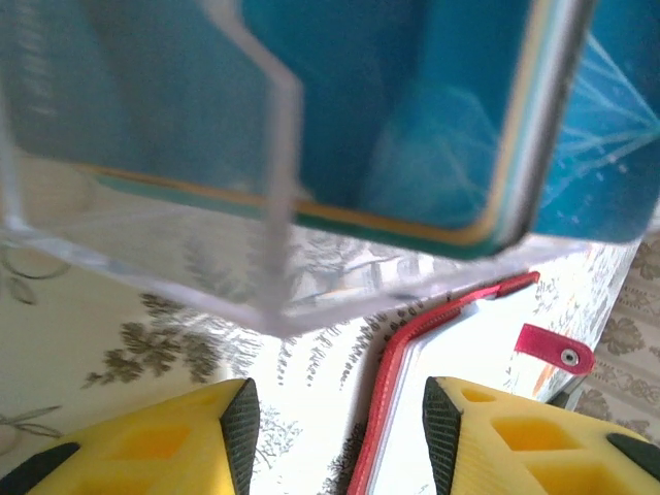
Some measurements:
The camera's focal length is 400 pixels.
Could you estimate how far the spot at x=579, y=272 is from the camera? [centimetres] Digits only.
36.4
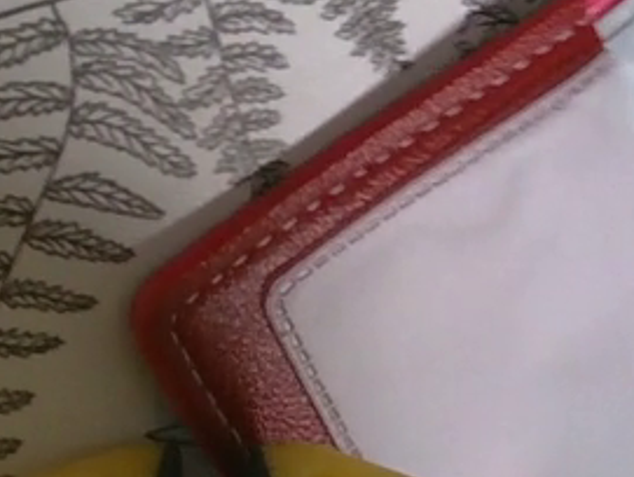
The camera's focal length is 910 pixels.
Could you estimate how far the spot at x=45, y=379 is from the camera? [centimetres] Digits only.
8.4
